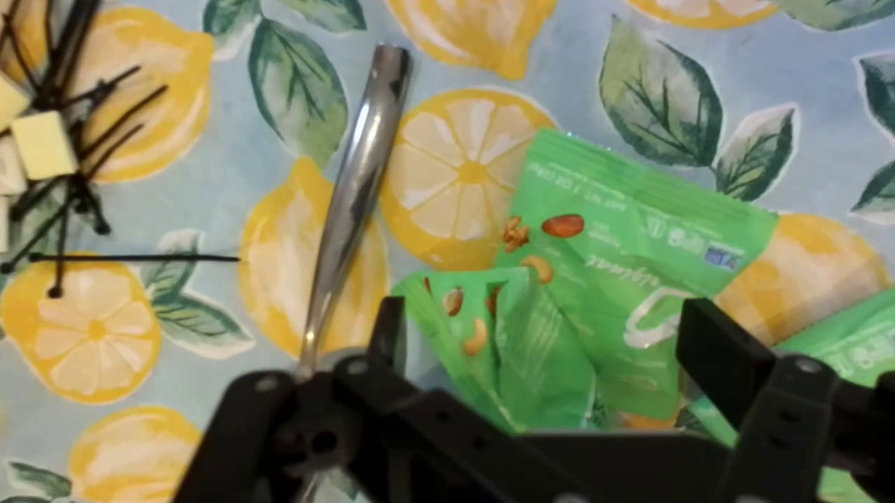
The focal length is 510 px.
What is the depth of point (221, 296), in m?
0.222
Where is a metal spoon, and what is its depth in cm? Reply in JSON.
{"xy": [356, 188], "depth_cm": 20.2}
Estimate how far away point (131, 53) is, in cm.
20.9
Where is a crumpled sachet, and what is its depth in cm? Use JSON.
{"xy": [489, 349], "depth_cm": 17.3}
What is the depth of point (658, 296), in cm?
17.7
